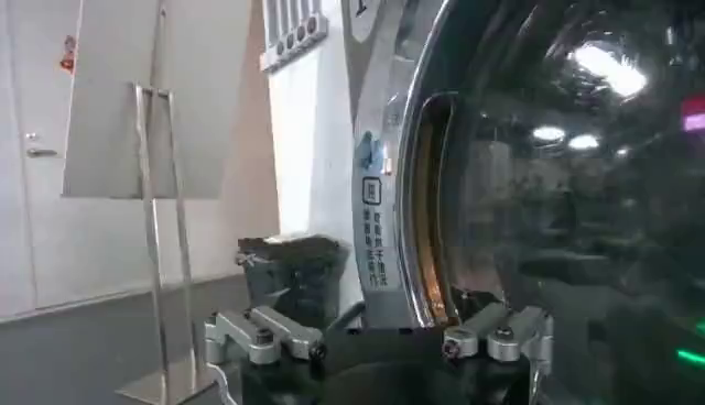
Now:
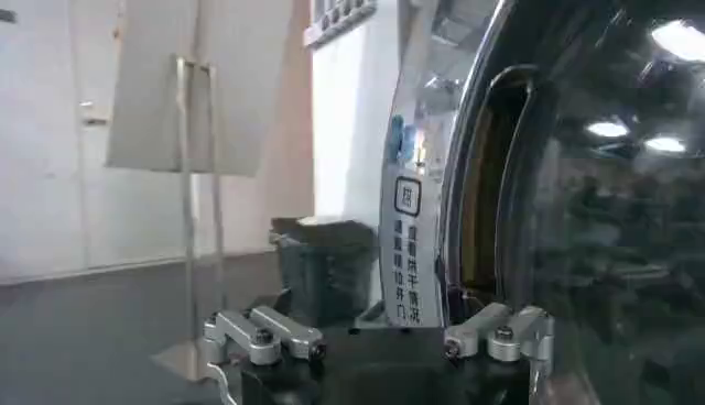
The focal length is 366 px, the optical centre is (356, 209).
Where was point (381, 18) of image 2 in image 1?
[332, 43]
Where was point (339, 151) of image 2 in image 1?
[301, 170]
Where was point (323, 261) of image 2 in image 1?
[291, 277]
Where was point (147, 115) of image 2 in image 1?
[105, 143]
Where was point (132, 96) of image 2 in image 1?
[89, 125]
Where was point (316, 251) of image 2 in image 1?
[284, 268]
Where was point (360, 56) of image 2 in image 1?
[316, 79]
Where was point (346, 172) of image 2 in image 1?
[309, 189]
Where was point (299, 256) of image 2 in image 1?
[266, 275]
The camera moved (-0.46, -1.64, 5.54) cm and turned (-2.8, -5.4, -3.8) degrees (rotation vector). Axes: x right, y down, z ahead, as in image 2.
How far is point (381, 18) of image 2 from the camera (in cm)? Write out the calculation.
In image 1: (332, 43)
Lens distortion: small
Corrected for the turn = (332, 43) rotated by (2.8, 5.4, 3.8) degrees = (378, 21)
Parallax in x = 378 - 381 = -3 px, too small to triangulate
Depth ≈ 152.1 cm
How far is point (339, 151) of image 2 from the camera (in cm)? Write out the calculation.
In image 1: (301, 170)
Lens distortion: small
Corrected for the turn = (301, 170) rotated by (2.8, 5.4, 3.8) degrees = (339, 150)
Parallax in y = 150 - 151 = -1 px, too small to triangulate
Depth ≈ 180.7 cm
